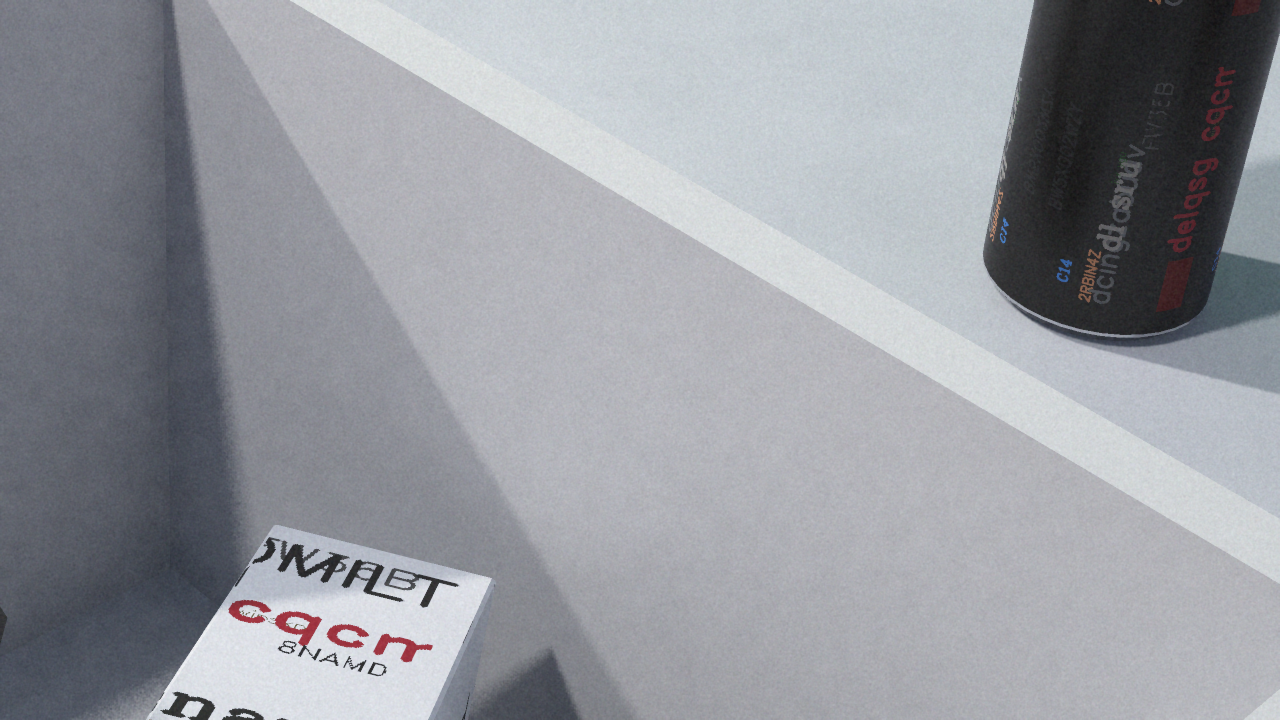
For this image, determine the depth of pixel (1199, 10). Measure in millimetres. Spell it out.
six hundred sixty-eight millimetres
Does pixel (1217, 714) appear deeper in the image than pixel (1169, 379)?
no
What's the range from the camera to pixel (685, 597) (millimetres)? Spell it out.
four hundred seventy-nine millimetres
